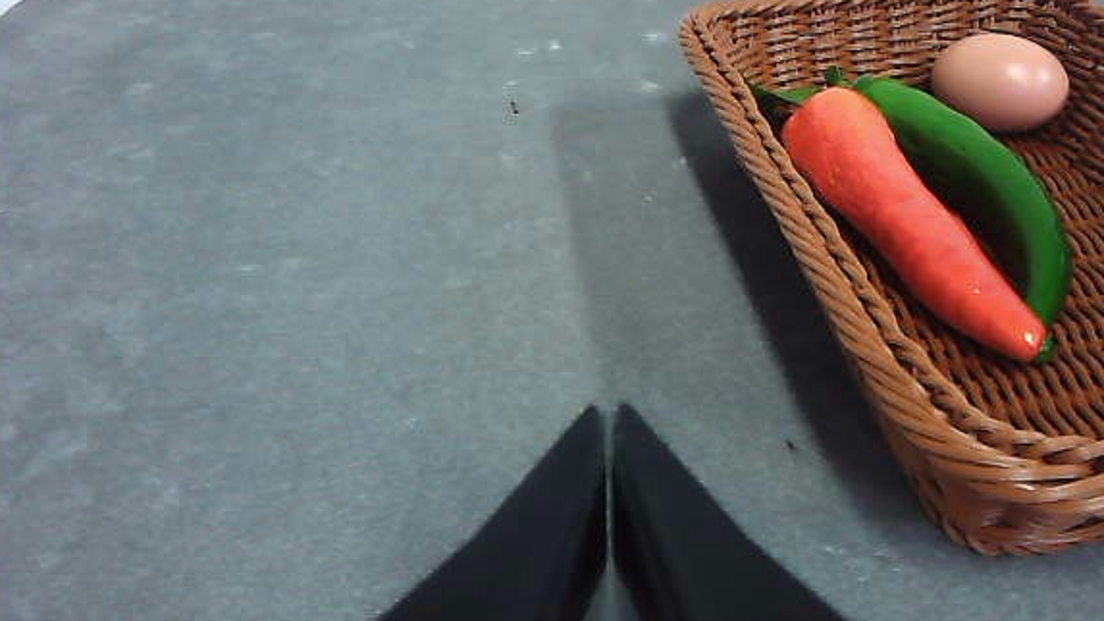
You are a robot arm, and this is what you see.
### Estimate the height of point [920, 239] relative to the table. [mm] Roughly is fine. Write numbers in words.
Forty millimetres

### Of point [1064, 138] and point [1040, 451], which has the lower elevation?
Point [1064, 138]

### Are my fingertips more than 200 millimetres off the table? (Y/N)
N

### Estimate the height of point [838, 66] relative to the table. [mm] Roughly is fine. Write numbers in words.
Thirty-two millimetres

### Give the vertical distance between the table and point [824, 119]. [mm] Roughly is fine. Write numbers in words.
Fifty-two millimetres

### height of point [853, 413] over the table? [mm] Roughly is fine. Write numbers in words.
Zero millimetres

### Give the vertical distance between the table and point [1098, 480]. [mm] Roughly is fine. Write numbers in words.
Sixty-four millimetres

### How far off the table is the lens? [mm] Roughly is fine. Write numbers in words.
Two hundred fifteen millimetres

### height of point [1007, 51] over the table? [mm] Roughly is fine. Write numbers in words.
Fifty-one millimetres

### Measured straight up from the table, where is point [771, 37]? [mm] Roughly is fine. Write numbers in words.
Forty-nine millimetres

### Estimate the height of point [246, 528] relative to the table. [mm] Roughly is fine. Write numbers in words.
Zero millimetres

